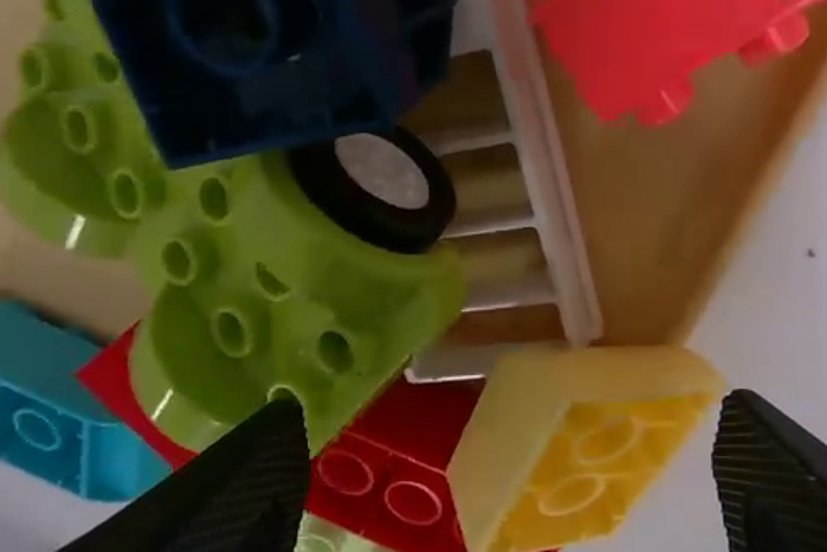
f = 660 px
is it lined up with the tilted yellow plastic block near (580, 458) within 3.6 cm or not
yes
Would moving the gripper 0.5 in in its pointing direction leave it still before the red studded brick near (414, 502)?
yes
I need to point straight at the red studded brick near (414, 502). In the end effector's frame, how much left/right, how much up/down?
2.1 cm left, 5.0 cm down
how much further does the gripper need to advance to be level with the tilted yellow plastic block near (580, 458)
approximately 0.8 cm
